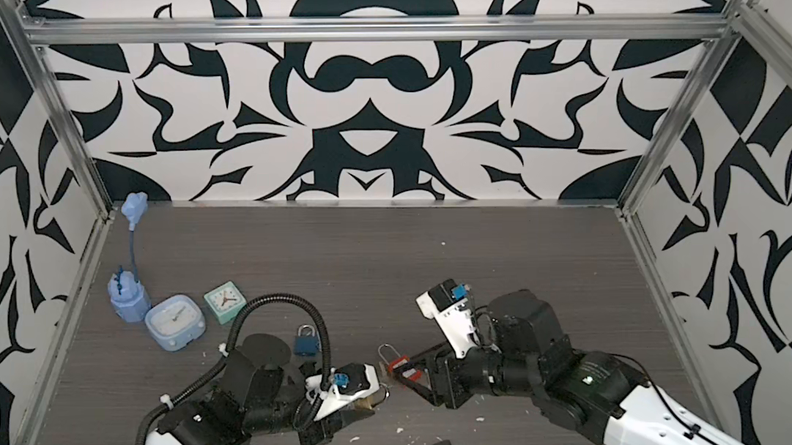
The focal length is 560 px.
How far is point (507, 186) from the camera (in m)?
1.268
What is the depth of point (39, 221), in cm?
103.5
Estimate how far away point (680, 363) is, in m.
1.012
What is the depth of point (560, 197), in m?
1.291
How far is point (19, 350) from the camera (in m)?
0.979
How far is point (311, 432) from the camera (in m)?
0.694
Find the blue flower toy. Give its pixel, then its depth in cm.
(130, 301), 99.9 cm
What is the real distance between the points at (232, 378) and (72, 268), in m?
0.739
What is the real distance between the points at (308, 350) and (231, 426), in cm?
39.2
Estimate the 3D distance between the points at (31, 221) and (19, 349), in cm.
23.1
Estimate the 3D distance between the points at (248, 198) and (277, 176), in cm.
9.3
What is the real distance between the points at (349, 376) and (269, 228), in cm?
67.2
